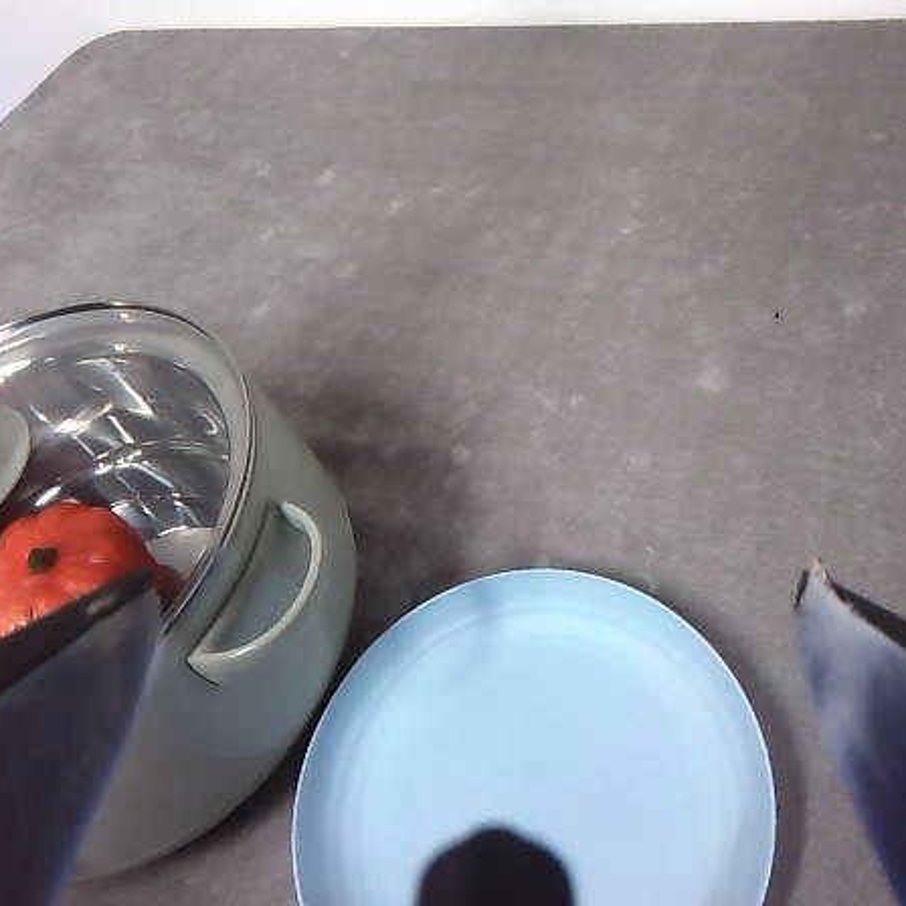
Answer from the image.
1. What's the left-right separation from the fingertips to the blue plate at 542,704, in cm? Return JSON. Count right as positive.
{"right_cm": 2.8}
2. Based on the hand-eye camera, up or down to aim at the blue plate at 542,704? Return JSON.
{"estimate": "down"}
3. How far forward of the tool tip is the blue plate at 542,704, along the tool axis, in cm? Return JSON.
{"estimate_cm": 22.3}
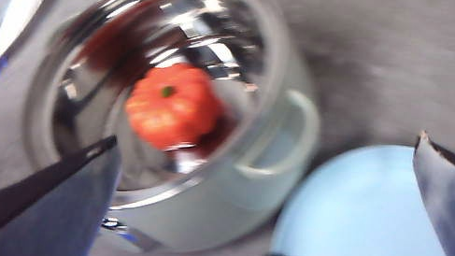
4. What's the left-right separation from the fingertips to the blue plate at 356,226, in cm? Return JSON. Positive means right.
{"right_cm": 7.4}
5. Based on the hand-eye camera, up or down to aim at the blue plate at 356,226? Return JSON.
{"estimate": "down"}
6. How far forward of the tool tip is the blue plate at 356,226, along the tool axis, in cm? Return JSON.
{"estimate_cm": 17.0}
